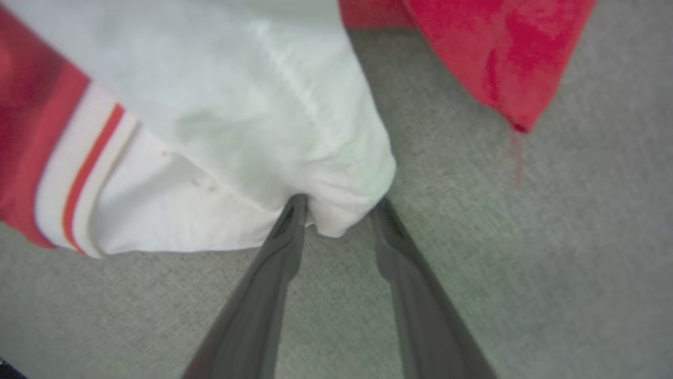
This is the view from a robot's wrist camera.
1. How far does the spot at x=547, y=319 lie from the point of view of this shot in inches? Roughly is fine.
4
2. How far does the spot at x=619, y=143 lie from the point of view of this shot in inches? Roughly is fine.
3
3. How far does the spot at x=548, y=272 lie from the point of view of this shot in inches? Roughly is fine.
3
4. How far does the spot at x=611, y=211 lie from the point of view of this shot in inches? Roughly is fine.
3
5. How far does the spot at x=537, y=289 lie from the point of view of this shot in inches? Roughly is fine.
4
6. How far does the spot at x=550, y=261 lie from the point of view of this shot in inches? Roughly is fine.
3
